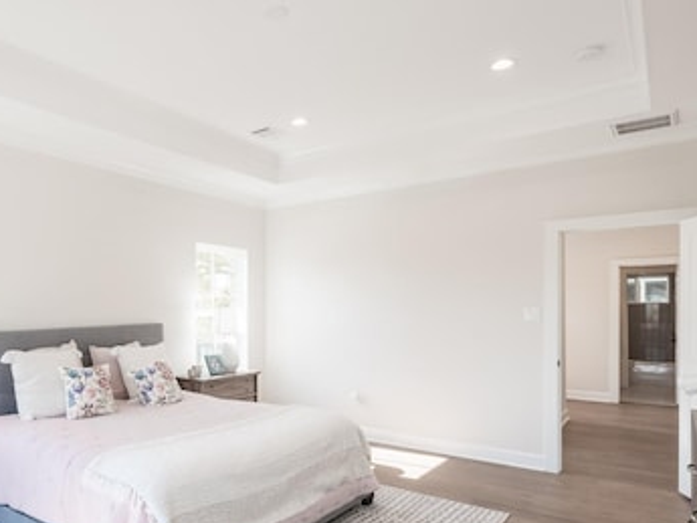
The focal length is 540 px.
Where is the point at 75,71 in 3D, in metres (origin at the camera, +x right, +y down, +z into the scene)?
(-1.76, -1.23, 3.31)

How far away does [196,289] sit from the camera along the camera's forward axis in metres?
5.44

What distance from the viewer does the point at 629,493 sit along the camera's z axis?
4.44m

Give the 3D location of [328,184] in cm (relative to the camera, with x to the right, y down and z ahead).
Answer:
(-26, -77, 572)

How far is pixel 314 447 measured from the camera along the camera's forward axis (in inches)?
124

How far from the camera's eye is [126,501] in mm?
2169

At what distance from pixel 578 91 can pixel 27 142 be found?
4.01m

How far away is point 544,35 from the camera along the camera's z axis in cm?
343

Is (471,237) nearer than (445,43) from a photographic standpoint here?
No

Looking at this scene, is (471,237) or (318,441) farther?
(471,237)

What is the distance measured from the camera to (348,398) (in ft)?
19.1

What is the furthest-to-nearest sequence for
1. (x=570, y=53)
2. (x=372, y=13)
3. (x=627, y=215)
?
(x=627, y=215) > (x=570, y=53) > (x=372, y=13)

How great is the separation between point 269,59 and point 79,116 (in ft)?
4.32

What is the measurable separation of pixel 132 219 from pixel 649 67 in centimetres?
381

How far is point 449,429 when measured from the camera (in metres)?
5.29

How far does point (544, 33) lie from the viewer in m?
3.40

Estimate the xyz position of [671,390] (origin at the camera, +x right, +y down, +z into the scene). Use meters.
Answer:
(4.50, 1.92, 8.99)

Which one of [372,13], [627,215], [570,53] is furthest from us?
[627,215]

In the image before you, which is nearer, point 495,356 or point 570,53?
point 570,53

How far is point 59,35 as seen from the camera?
2.84 metres

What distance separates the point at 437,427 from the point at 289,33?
3.78 metres

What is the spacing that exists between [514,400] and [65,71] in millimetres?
4390

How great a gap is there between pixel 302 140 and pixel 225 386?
7.97ft
